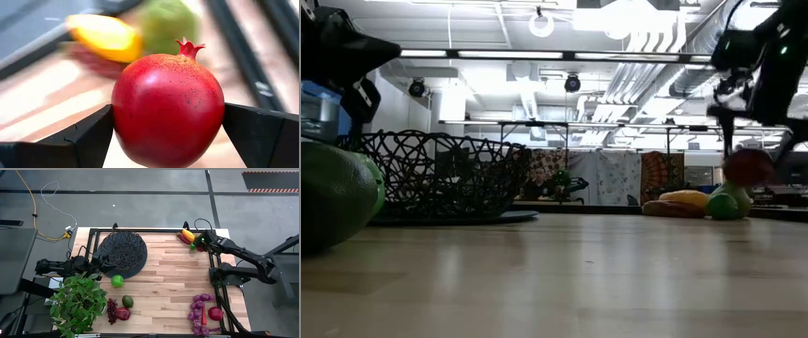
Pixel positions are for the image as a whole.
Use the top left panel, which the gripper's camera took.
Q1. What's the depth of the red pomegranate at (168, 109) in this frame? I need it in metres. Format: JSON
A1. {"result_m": 0.077}

